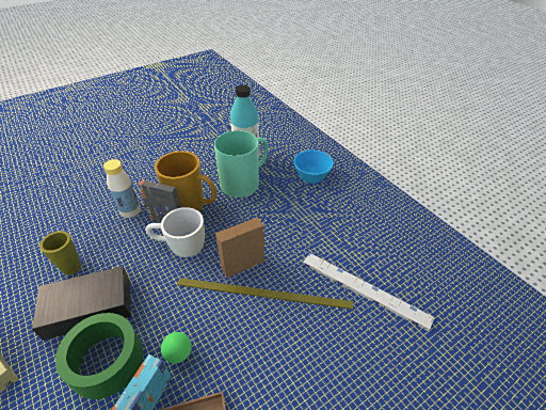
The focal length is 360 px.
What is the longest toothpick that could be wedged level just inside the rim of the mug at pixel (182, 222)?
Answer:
about 6.7 cm
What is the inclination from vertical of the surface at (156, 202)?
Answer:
about 0°
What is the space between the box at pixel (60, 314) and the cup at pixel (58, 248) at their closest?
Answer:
about 3.4 cm
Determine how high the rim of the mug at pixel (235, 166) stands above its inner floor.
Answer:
about 10.9 cm
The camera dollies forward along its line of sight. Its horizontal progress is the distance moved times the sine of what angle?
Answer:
about 45°
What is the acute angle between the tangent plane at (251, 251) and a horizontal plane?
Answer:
about 90°
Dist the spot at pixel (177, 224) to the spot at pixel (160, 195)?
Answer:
about 6.3 cm
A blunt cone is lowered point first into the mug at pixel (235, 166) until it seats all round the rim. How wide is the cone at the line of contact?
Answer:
about 8.6 cm
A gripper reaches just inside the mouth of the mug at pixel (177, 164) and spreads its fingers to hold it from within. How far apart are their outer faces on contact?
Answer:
about 7.5 cm
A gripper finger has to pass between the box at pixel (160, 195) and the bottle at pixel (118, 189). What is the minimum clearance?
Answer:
about 3.3 cm
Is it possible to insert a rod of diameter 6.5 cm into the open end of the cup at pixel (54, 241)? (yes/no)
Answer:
no
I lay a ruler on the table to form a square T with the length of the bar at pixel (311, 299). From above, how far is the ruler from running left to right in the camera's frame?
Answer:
about 81°
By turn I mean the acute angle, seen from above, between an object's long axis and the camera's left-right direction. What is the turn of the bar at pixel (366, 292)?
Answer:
about 34°
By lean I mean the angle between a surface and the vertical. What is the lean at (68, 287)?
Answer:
about 90°
